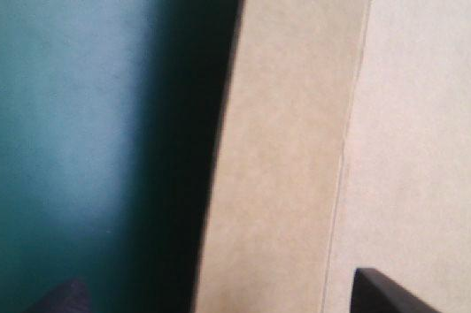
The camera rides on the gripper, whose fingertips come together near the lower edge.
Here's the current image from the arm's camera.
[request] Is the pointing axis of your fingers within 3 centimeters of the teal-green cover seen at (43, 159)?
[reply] No.
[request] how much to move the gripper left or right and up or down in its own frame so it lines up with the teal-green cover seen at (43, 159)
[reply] It's 59 millimeters left and 29 millimeters up.
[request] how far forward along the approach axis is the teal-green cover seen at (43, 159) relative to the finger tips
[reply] 42 millimeters ahead.
